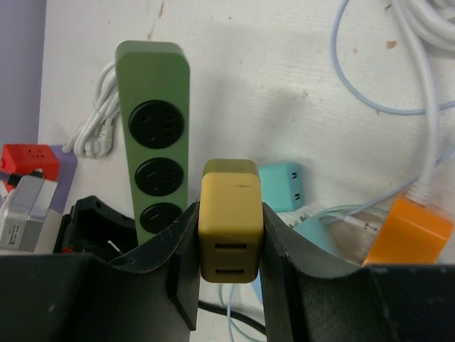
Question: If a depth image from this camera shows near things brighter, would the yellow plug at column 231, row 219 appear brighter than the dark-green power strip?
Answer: Yes

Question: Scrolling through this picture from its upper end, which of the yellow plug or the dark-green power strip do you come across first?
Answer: The dark-green power strip

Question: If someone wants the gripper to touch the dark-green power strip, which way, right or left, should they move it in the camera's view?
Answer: Left

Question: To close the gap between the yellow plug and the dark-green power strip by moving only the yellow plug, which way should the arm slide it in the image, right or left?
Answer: Left

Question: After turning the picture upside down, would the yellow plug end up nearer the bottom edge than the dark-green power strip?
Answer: No

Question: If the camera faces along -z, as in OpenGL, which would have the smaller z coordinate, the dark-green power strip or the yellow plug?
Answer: The dark-green power strip

